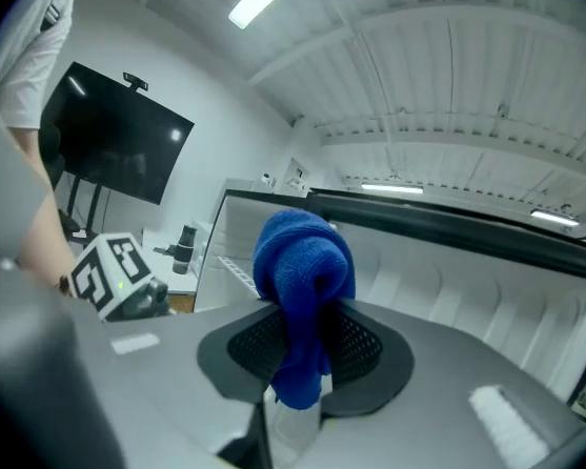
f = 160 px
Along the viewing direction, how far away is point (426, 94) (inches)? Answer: 36.1 inches
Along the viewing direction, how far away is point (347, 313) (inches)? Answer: 3.1 inches
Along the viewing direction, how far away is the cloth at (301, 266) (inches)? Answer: 3.3 inches
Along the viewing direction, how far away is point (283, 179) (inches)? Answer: 85.3 inches
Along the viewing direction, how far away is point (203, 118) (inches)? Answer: 53.7 inches
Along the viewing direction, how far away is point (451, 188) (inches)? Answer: 85.3 inches
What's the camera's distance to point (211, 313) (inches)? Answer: 2.9 inches
